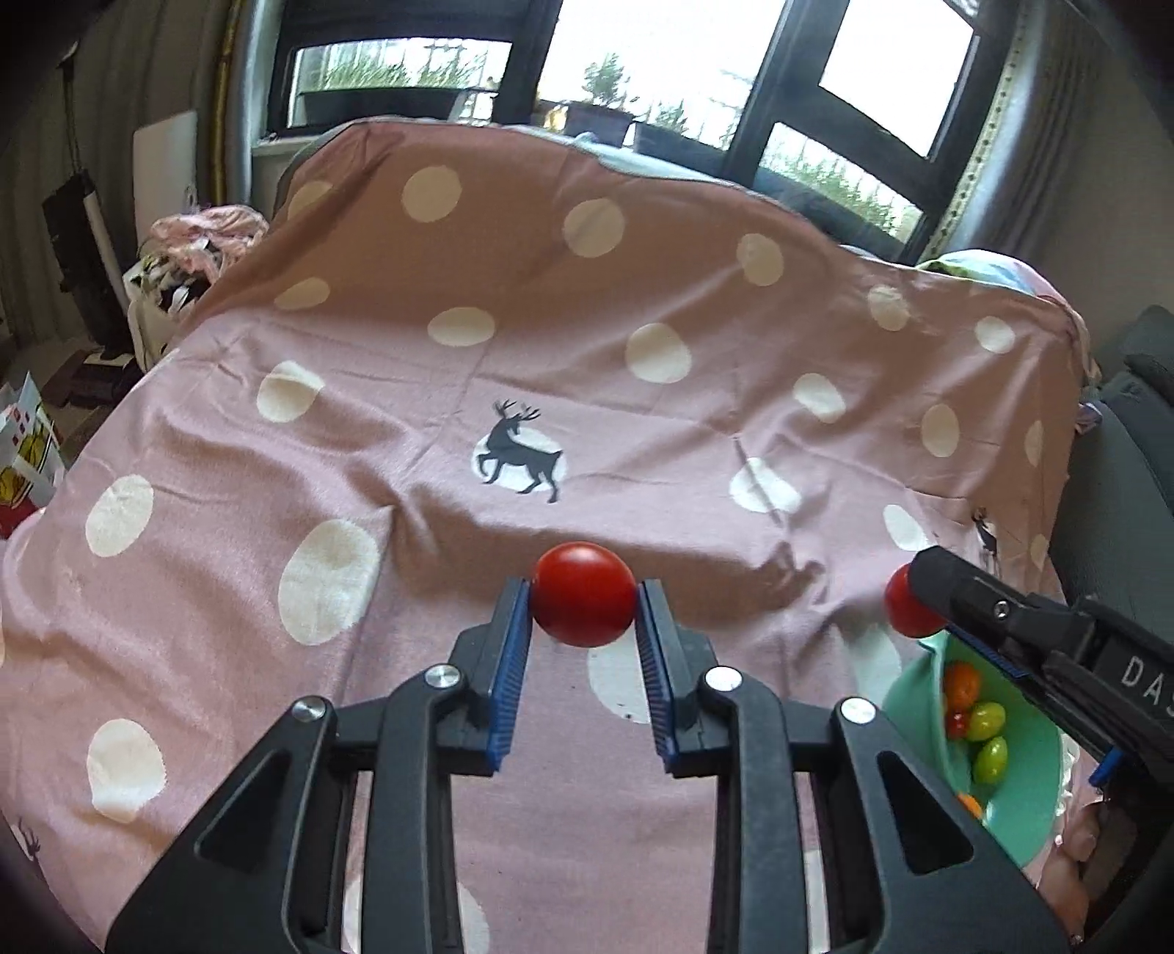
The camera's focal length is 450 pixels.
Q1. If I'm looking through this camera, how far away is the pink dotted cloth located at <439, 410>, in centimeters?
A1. Close to 33.4 cm.

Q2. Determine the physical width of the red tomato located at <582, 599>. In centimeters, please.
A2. Best guess: 2.7 cm.

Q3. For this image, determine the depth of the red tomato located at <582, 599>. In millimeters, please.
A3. It's 108 mm away.

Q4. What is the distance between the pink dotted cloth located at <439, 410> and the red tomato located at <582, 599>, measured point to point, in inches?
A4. Somewhere around 10.5 in.

